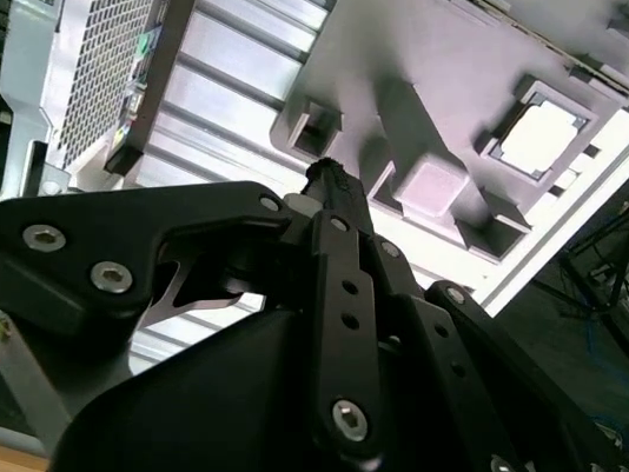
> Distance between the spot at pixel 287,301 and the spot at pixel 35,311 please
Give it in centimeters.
I get 5.5 cm.
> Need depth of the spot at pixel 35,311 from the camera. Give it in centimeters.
Somewhere near 7.1 cm.
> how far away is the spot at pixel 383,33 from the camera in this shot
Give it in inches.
About 12.4 in.
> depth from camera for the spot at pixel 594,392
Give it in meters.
Its depth is about 1.795 m.
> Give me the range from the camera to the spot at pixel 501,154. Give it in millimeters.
Depth: 350 mm.
